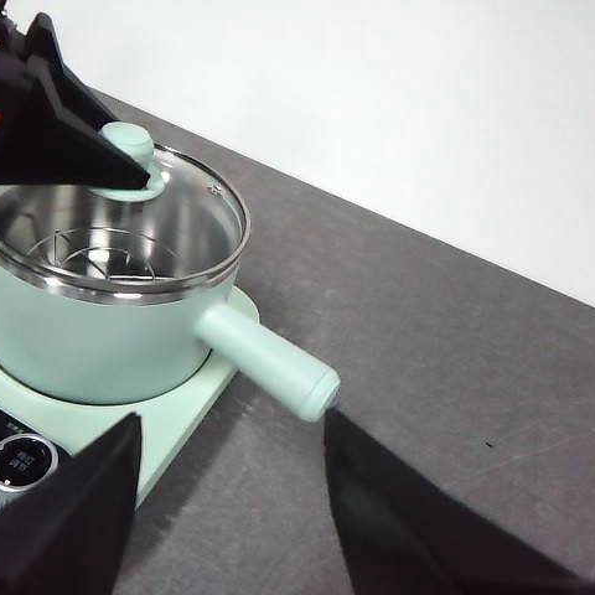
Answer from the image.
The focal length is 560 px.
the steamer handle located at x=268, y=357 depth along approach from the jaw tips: 16.3 centimetres
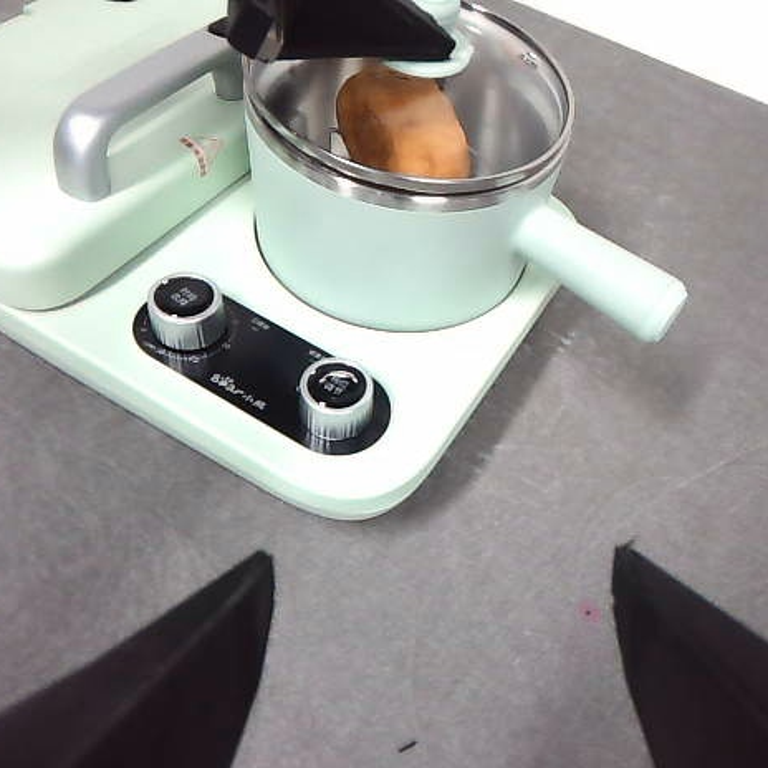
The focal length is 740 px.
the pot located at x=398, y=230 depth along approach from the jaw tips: 22.8 centimetres
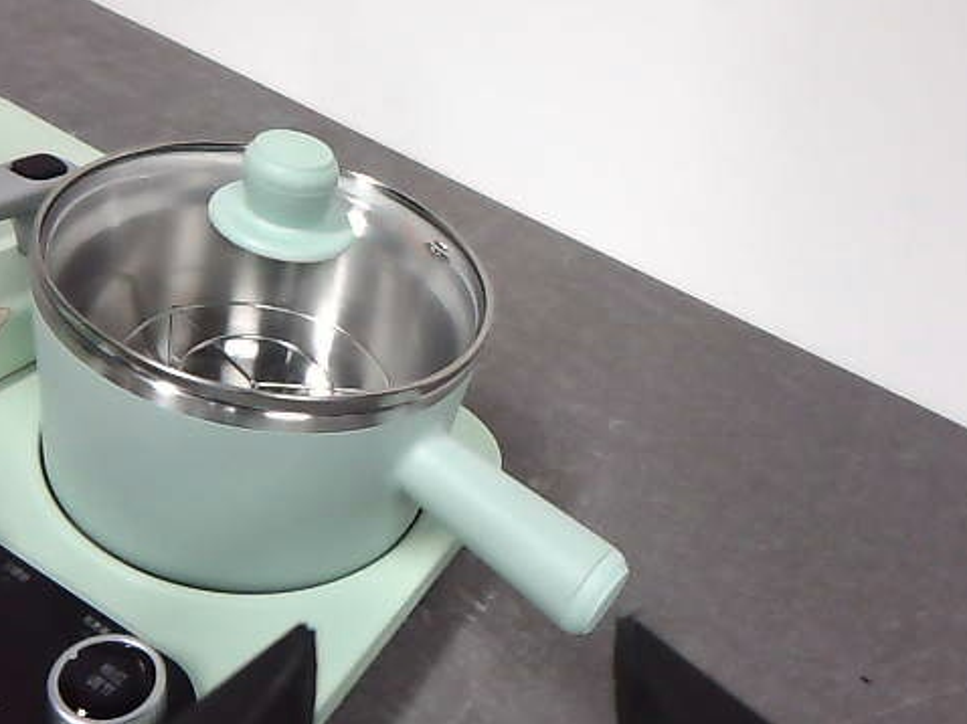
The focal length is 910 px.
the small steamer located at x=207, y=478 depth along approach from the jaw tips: 15.8 centimetres
